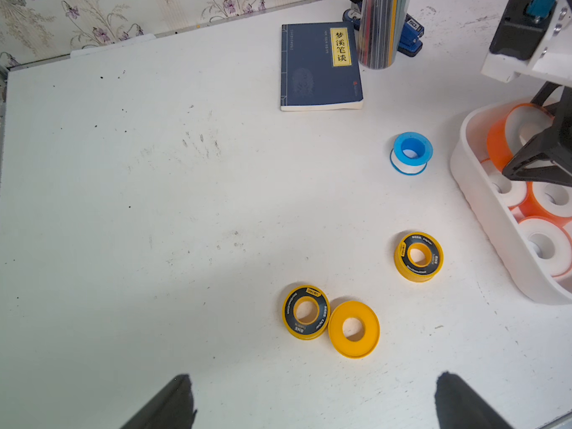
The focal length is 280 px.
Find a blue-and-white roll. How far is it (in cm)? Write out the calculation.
Pixel: (411, 154)
Edge pixels: (401, 172), (420, 134)
Apparent span = sqrt((420 - 401)^2 + (172 - 134)^2) = 42 px
True span: about 5.9 cm
Distance = focal length * true span / apparent span = 280 * 5.9 / 42 = 39.3 cm
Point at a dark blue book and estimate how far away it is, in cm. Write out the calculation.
Pixel: (321, 84)
Edge pixels: (281, 67), (358, 64)
Apparent span = sqrt((358 - 281)^2 + (67 - 64)^2) = 77 px
True span: about 12.7 cm
Distance = focal length * true span / apparent span = 280 * 12.7 / 77 = 46.2 cm
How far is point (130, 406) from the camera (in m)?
0.293
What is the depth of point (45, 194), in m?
0.385
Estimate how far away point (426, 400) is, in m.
0.296
